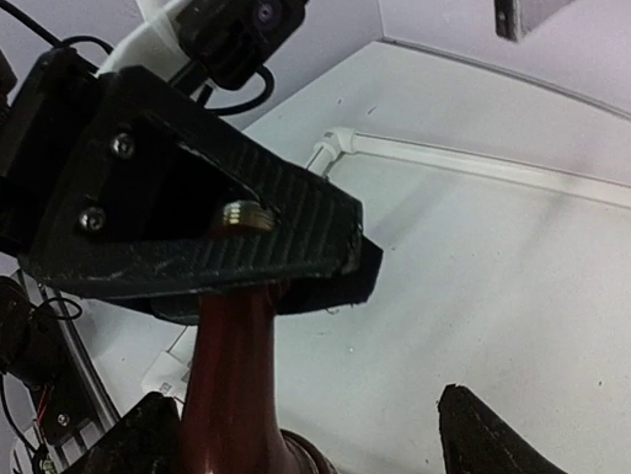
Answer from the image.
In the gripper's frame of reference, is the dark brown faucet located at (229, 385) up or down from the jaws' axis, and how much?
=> 0.017 m up.
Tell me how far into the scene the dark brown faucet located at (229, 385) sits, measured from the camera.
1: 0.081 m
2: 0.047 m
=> 1
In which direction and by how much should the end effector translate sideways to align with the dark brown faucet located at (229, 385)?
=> 0.018 m to the left.
